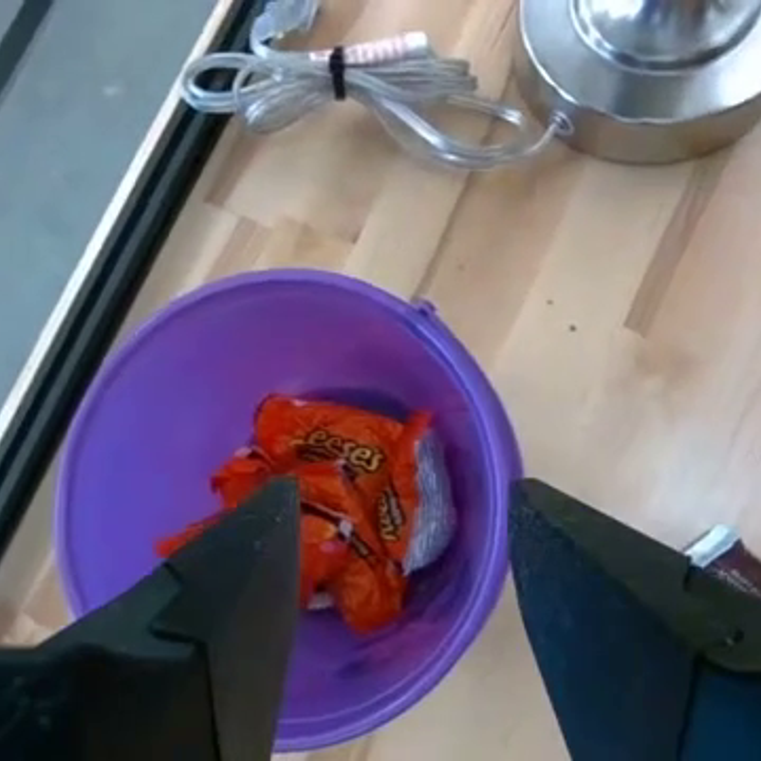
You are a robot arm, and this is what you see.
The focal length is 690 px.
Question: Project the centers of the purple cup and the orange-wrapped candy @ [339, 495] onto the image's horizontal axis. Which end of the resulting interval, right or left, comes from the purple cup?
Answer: Left

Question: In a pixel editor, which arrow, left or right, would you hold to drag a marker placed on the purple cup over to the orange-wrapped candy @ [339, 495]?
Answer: Right

